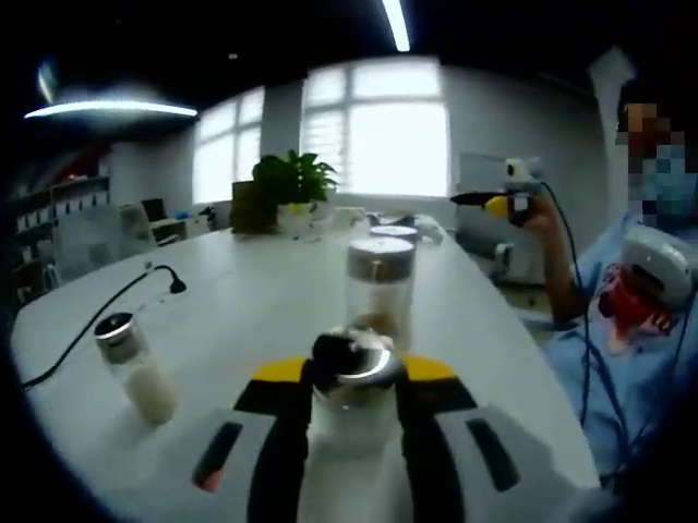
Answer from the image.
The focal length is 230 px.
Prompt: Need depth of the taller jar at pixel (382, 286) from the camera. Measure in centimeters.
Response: I'd estimate 16.7 centimeters.

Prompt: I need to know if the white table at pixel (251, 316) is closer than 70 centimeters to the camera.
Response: yes

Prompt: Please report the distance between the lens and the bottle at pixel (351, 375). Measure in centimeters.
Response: Around 9.3 centimeters.

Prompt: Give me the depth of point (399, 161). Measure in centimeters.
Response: Approximately 226.4 centimeters.

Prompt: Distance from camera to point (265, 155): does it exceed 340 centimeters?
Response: no

